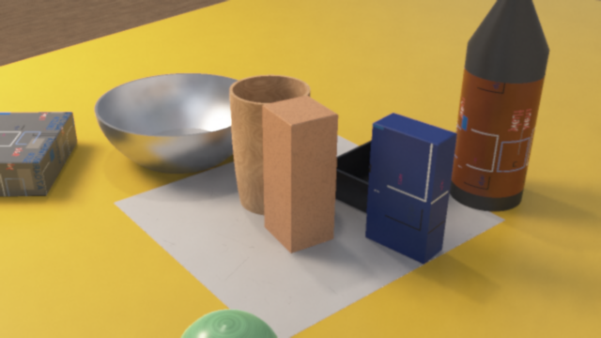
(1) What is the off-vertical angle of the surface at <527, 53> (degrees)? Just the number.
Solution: 27
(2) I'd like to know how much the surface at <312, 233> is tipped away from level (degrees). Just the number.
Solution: 90
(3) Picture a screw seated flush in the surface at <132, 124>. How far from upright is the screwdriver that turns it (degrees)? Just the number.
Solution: 50
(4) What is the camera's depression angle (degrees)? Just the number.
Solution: 28
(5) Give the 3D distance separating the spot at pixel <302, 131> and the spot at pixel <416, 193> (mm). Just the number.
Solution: 100
